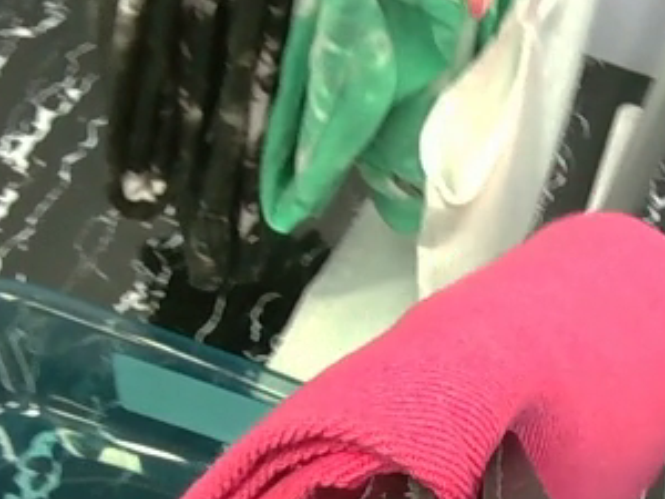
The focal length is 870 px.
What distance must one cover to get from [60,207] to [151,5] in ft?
0.833

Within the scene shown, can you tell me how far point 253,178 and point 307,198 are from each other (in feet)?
0.111

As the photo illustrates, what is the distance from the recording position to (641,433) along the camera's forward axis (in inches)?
6.65

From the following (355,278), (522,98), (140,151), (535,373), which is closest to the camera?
(535,373)

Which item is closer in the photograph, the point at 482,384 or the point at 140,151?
the point at 482,384

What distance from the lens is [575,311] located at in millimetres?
166

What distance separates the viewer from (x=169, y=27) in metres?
0.422

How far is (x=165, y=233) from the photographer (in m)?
0.621

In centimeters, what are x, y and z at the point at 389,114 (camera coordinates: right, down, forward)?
(2.8, -6.3, 41.7)

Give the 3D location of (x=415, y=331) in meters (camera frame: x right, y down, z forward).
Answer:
(0.014, 0.013, 0.140)

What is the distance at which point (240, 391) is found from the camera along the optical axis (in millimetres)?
458

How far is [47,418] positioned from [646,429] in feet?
1.390

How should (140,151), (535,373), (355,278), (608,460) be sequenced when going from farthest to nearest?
(355,278) > (140,151) > (608,460) > (535,373)

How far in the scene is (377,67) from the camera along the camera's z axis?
391 millimetres

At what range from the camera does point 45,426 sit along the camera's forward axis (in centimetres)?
52.1

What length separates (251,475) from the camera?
4.76 inches

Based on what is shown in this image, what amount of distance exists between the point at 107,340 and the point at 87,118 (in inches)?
10.28

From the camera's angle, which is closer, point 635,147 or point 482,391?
point 482,391

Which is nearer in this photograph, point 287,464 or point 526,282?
point 287,464

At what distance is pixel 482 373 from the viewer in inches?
5.05

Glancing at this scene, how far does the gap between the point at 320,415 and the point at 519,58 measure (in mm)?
283

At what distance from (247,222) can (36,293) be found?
0.381 feet

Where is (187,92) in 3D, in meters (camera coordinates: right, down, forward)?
(-0.069, -0.076, 0.449)
